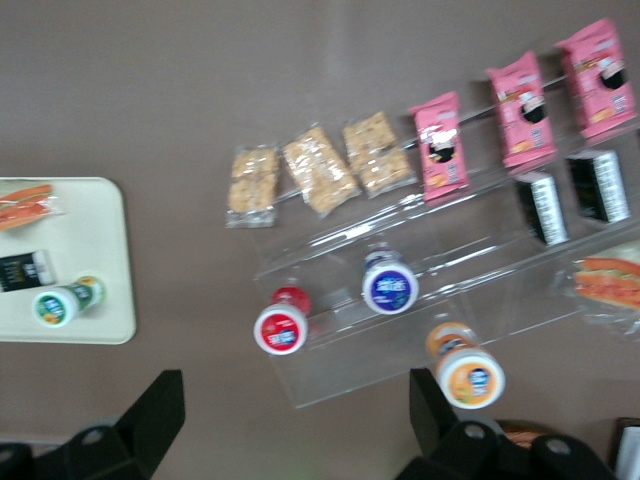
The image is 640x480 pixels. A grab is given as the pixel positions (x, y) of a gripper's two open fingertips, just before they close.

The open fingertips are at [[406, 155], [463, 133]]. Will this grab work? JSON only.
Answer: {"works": true}

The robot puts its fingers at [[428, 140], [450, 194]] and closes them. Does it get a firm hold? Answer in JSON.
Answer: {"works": false, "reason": "too_narrow"}

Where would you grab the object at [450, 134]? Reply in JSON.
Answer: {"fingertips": [[409, 160], [463, 149]]}

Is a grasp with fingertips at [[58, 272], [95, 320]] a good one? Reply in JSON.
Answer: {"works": true}

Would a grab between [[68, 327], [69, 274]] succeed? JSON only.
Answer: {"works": true}

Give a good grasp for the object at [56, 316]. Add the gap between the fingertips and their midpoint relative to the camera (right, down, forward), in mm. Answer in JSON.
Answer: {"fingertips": [[54, 280], [81, 323]], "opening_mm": 74, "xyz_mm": [-372, 89, 554]}

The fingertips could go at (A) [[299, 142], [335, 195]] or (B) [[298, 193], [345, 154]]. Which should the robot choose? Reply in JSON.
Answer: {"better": "B", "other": "too_narrow"}

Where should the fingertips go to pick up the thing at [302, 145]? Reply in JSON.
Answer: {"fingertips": [[293, 189], [347, 153]]}

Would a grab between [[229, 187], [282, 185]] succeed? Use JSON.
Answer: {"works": true}

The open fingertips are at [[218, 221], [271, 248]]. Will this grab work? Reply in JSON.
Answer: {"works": false, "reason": "slips"}

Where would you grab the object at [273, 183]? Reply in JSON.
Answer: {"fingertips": [[226, 184], [285, 187]]}

